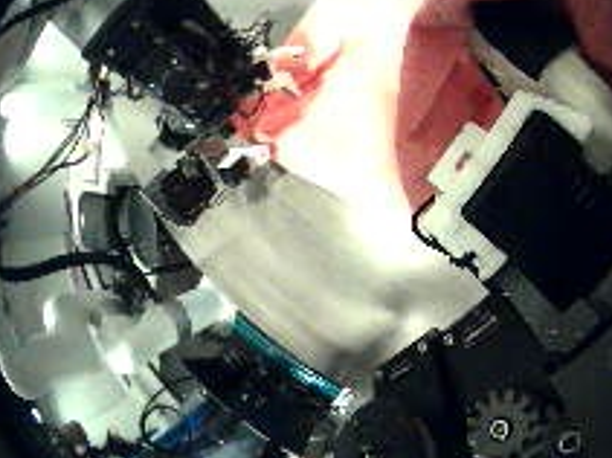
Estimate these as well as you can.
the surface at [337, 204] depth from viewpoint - 0.285 meters
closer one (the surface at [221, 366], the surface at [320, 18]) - The surface at [320, 18]
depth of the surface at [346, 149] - 0.256 meters
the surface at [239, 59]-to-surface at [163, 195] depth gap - 0.052 meters
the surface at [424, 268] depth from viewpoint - 0.244 meters
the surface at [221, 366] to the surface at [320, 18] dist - 0.820 meters
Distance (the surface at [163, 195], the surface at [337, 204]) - 0.203 meters
